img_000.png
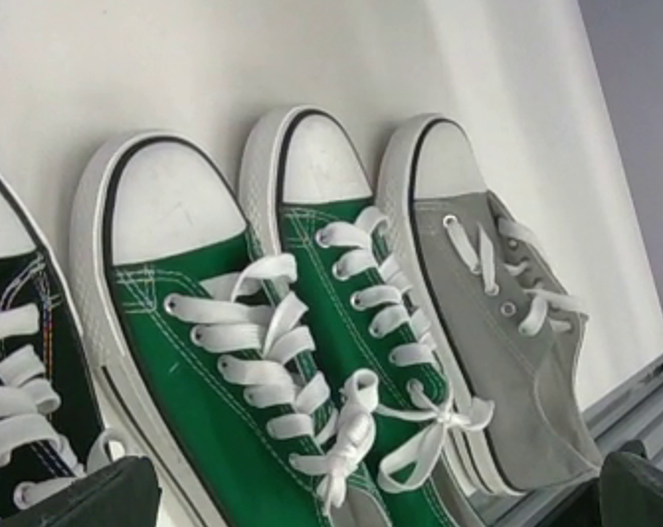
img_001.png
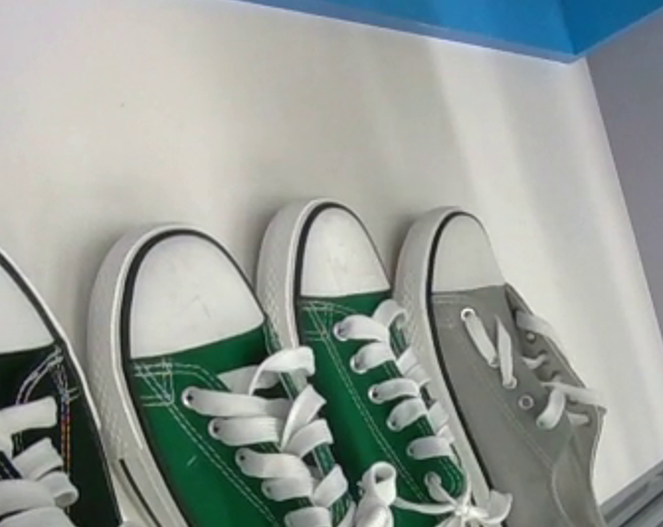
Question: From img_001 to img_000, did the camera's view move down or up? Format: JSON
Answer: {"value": "down"}

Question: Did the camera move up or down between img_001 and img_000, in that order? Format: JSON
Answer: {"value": "down"}

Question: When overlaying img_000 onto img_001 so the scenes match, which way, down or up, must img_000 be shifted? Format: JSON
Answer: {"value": "down"}

